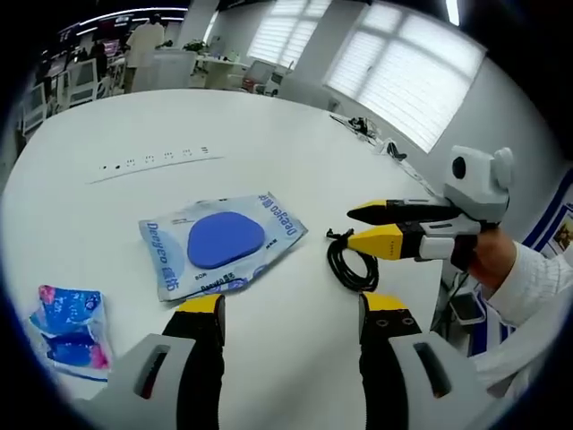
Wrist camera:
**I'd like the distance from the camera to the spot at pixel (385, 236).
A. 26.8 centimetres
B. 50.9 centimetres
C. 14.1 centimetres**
C

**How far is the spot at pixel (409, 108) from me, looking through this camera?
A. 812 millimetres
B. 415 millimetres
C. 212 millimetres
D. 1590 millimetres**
D

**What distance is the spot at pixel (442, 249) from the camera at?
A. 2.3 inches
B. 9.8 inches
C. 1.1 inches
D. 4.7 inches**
D

